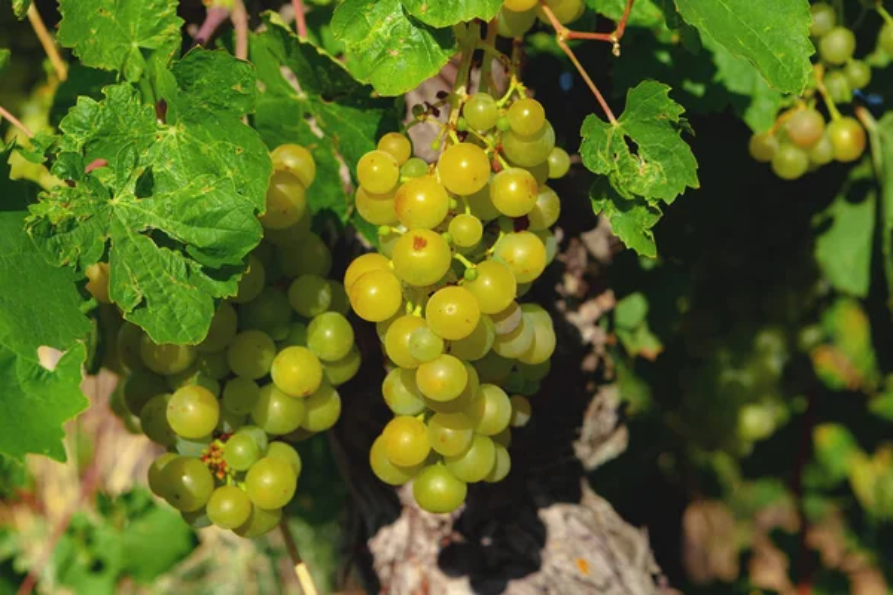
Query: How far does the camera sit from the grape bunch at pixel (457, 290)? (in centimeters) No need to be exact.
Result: approx. 42 centimeters
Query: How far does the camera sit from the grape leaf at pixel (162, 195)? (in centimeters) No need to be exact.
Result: approx. 41 centimeters
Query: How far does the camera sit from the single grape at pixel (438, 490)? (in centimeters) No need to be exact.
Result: approx. 45 centimeters
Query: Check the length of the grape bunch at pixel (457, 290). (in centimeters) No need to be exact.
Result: approx. 13 centimeters
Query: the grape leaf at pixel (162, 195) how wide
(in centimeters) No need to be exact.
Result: approx. 8 centimeters
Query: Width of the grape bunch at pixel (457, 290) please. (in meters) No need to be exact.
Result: approx. 0.07 meters
